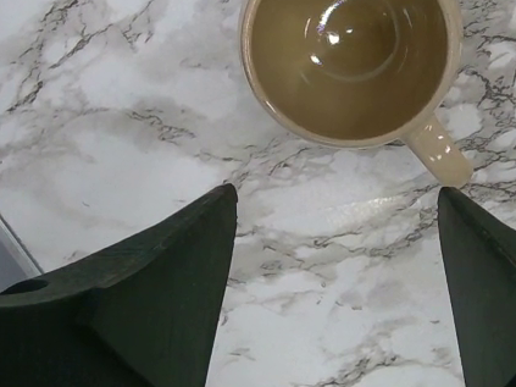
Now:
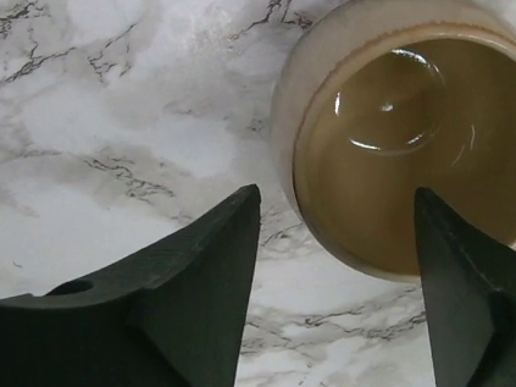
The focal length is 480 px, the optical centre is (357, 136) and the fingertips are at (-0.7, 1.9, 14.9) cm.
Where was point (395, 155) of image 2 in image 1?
[362, 81]
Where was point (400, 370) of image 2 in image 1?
[405, 288]
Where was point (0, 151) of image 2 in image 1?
[67, 112]
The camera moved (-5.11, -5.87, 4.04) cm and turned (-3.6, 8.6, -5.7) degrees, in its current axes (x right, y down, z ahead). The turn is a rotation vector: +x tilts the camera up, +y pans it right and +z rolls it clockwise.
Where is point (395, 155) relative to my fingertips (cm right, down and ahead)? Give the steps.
Same point in image 1: (362, 81)
Lens distortion: small
Without the rotation = (362, 81) rotated by (3.6, -8.6, 5.7) degrees = (296, 47)
Disparity in y = 47 - 155 = -108 px
Pixels from centre = 47 - 136 = -89 px
Depth = (focal length * move down - pixels from centre * move ahead) / disparity = (480 * (-5.87) - (-89) * 4.04) / (-108) = (-2817.6 - (-359.56)) / (-108) = -2458.04 / (-108) = 22.8 cm
Right of the camera = (x - centre x) * depth / focal length = (395 - 357) * 22.8 / 480 = 1.8 cm
Down from the camera = (y - centre y) * depth / focal length = (155 - 136) * 22.8 / 480 = 0.9 cm
Offset = (right, down, depth) - fingertips = (1.8, 0.9, 22.8) - (-0.7, 1.9, 14.9) = (2.5, -1.0, 7.9) cm
Between the fingers? no
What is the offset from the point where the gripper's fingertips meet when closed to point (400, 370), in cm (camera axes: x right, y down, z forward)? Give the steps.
Same point in image 1: (405, 288)
Lens distortion: small
Without the rotation = (405, 288) rotated by (3.6, -8.6, 5.7) degrees = (319, 256)
Disparity in y = 256 - 370 = -114 px
Pixels from centre = 256 - 136 = 120 px
Depth = (focal length * move down - pixels from centre * move ahead) / disparity = (480 * (-5.87) - 120 * 4.04) / (-114) = (-2817.6 - 484.8) / (-114) = -3302.4 / (-114) = 29.0 cm
Right of the camera = (x - centre x) * depth / focal length = (400 - 357) * 29.0 / 480 = 2.6 cm
Down from the camera = (y - centre y) * depth / focal length = (370 - 136) * 29.0 / 480 = 14.1 cm
Offset = (right, down, depth) - fingertips = (2.6, 14.1, 29.0) - (-0.7, 1.9, 14.9) = (3.3, 12.2, 14.1) cm
Between the fingers? no
